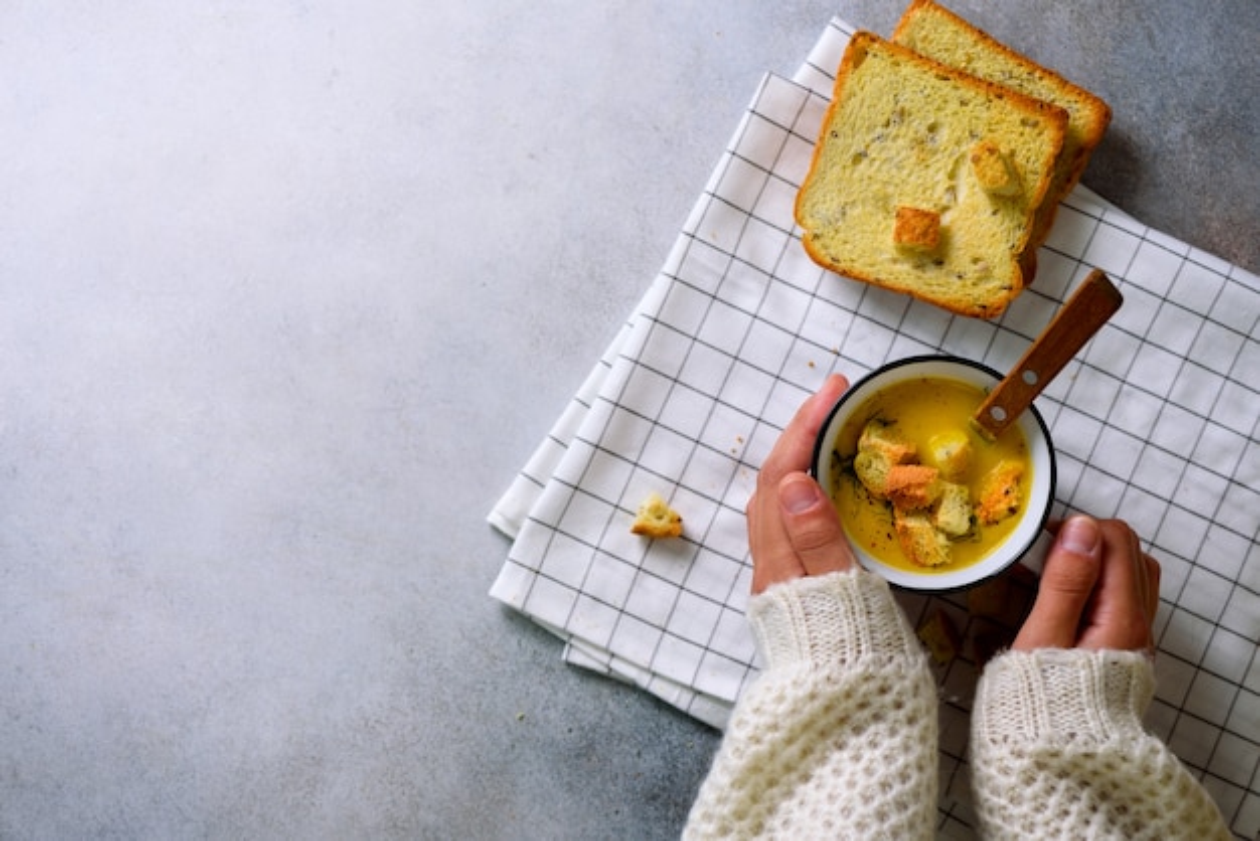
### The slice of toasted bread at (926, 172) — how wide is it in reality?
About 0.135 m.

